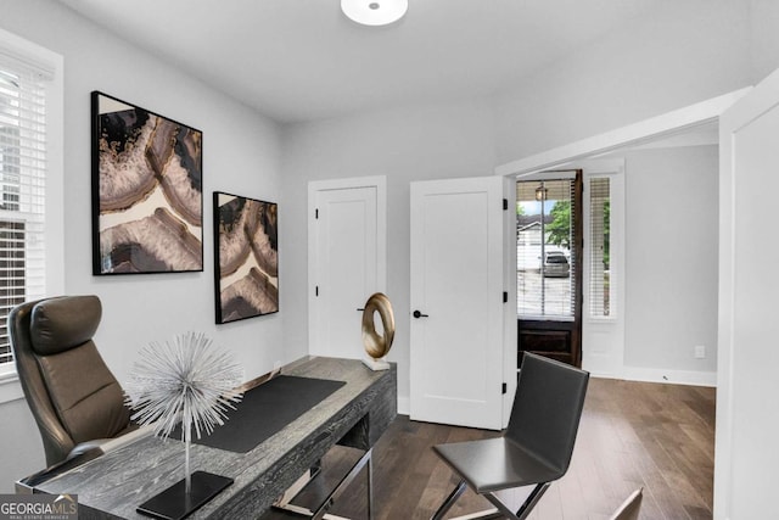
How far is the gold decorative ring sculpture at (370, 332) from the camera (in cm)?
219.5
